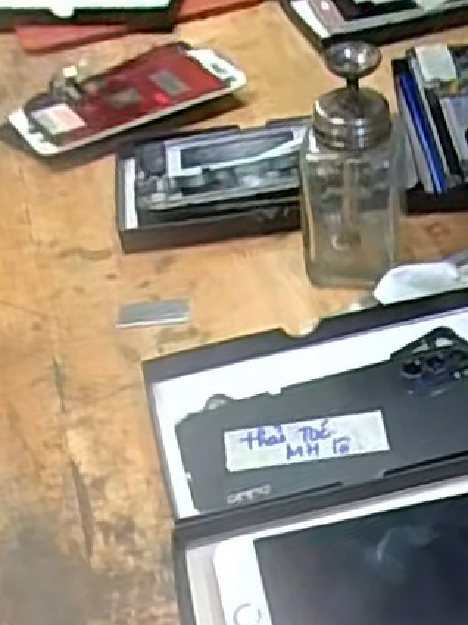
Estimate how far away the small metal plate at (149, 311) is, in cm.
49.3
